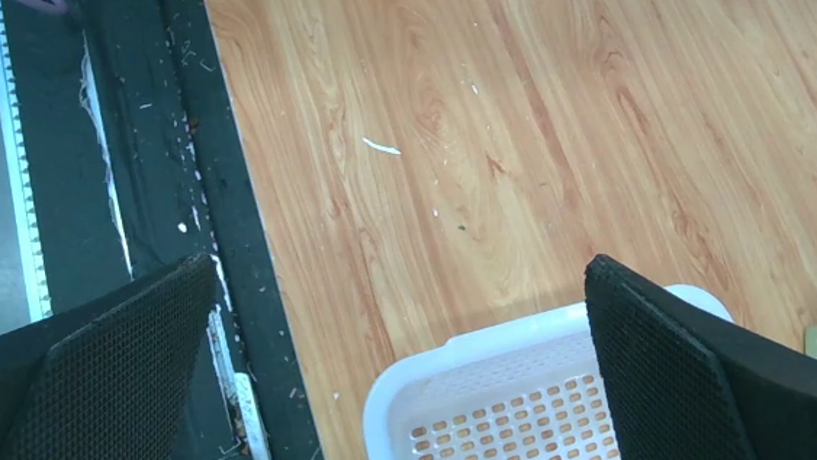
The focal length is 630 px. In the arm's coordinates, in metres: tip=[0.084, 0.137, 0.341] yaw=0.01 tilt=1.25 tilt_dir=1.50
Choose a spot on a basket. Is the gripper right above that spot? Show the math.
Basket: at (489, 437)
Where the gripper would land: (303, 377)
Offset right in the picture ≈ 0.139 m
Offset up in the picture ≈ -0.041 m
Picture right, in the arm's axes = (cos(yaw), sin(yaw)) = (cos(0.01), sin(0.01)) = (1.000, 0.010)
Picture up, in the arm's axes = (-sin(yaw), cos(yaw)) = (-0.010, 1.000)
Move = offset right · picture right + offset up · picture up = 0.139 · (1.000, 0.010) + (-0.041) · (-0.010, 1.000) = (0.139, -0.040) m
Target = tip + move = (0.084, 0.137) + (0.139, -0.040) = (0.223, 0.097) m
Distance to move = √(0.139² + (-0.040)²) = 0.145 m
Lined up (within 0.02 m)? 0.145 ≥ 0.02, so no
